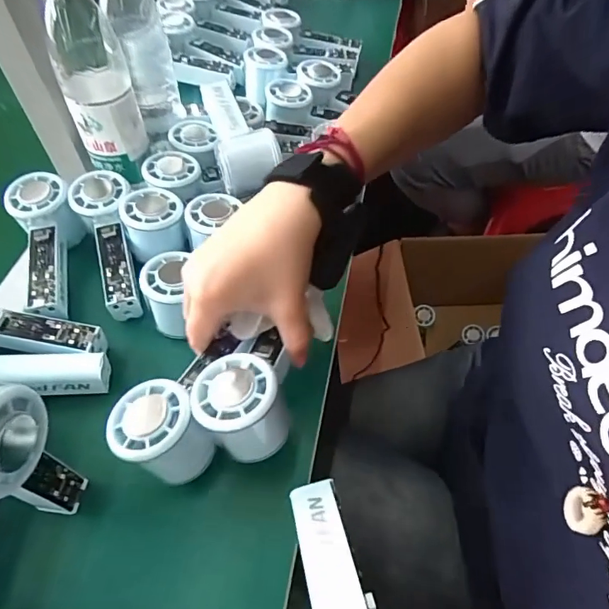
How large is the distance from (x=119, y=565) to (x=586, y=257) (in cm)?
35.5

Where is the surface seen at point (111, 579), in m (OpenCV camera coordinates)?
(-0.135, 0.192, 0.304)

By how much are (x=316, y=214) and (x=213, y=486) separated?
0.226 meters

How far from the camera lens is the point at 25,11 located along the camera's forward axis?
0.397 meters

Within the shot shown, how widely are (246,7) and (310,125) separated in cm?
36.1

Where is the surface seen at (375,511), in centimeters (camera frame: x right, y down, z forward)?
(6.5, 18.9, 40.1)

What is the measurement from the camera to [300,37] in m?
0.674

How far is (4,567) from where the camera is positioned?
0.294 m

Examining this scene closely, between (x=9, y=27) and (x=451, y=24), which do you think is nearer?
(x=451, y=24)

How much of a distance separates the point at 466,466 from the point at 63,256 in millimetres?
426

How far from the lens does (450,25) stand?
348mm

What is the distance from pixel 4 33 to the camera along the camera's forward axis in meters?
0.399

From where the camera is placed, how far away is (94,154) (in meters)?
0.461

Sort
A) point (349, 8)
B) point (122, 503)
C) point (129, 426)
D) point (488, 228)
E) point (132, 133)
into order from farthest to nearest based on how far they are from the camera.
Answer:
1. point (488, 228)
2. point (349, 8)
3. point (132, 133)
4. point (122, 503)
5. point (129, 426)

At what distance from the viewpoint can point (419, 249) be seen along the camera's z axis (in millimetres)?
1032

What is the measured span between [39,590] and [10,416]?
0.151 meters

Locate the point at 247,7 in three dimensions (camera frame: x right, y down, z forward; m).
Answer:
(-0.095, -0.487, 0.768)

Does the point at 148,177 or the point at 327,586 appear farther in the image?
the point at 148,177

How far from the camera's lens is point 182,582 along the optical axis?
1.013 ft

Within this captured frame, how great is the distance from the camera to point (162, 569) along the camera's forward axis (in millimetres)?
313

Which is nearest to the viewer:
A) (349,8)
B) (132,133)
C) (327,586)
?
(327,586)

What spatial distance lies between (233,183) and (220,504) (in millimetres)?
294

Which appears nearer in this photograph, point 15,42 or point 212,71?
point 15,42
